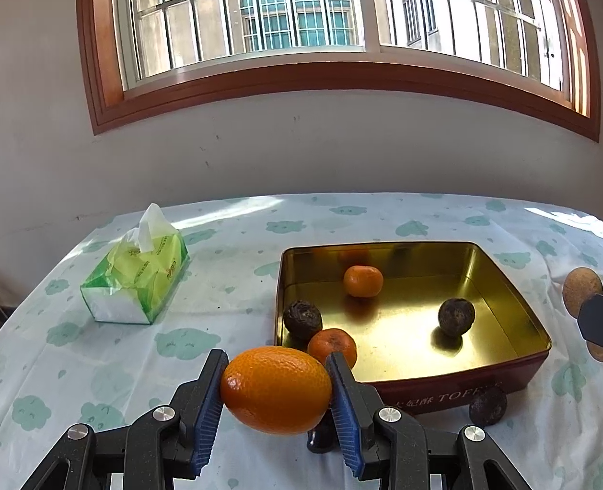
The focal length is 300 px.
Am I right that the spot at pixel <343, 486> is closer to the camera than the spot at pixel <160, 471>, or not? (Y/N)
N
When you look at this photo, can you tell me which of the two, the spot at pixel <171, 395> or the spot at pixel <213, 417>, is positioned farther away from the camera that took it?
the spot at pixel <171, 395>
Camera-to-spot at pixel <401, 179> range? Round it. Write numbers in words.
sixty-nine centimetres
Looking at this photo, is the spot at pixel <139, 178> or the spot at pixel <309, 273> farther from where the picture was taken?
the spot at pixel <139, 178>
